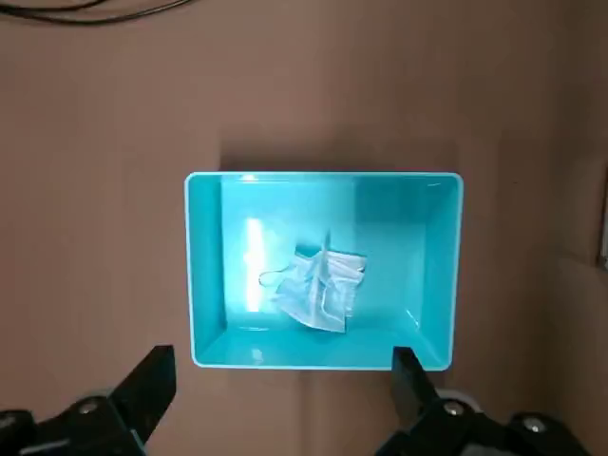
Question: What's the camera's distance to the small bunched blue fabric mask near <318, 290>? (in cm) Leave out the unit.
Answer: 48.9

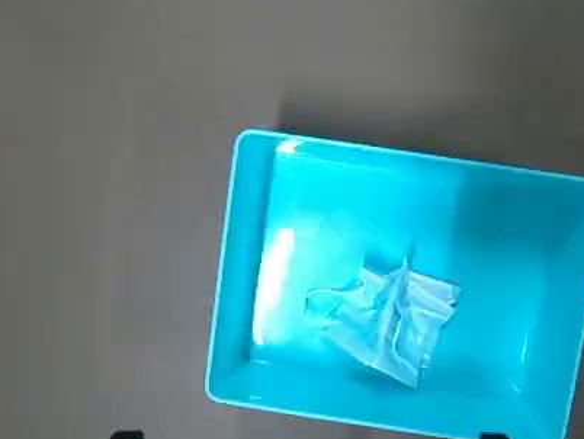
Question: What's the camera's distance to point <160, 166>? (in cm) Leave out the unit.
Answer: 60.5

